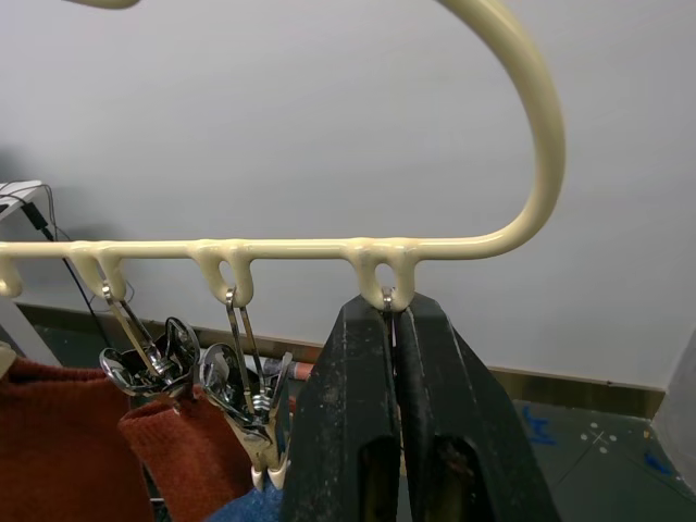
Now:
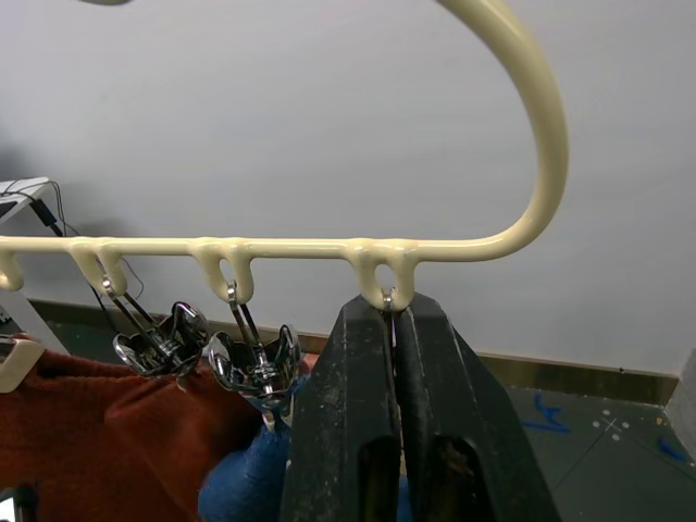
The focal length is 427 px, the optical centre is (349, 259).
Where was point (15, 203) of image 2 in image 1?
[6, 206]
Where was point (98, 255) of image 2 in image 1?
[98, 259]
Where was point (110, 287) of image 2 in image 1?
[109, 293]
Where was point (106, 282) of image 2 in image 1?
[105, 287]
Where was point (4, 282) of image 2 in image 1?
[3, 288]
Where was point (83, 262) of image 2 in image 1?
[82, 267]
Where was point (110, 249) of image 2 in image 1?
[110, 253]
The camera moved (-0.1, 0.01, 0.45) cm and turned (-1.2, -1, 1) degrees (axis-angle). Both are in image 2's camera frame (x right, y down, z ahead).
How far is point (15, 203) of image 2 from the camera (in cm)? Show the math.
In image 1: (6, 206)
Lens distortion: small
Without the rotation = (6, 206) rotated by (1.2, 1, -1) degrees = (16, 204)
Disparity in x = 16 − 15 = 1 px, too small to triangulate
Depth ≈ 86.8 cm
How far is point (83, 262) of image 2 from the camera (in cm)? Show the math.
In image 1: (82, 267)
Lens distortion: small
Without the rotation = (82, 267) rotated by (1.2, 1, -1) degrees = (92, 263)
Disparity in x = 92 − 83 = 9 px, too small to triangulate
Depth ≈ 10.7 cm
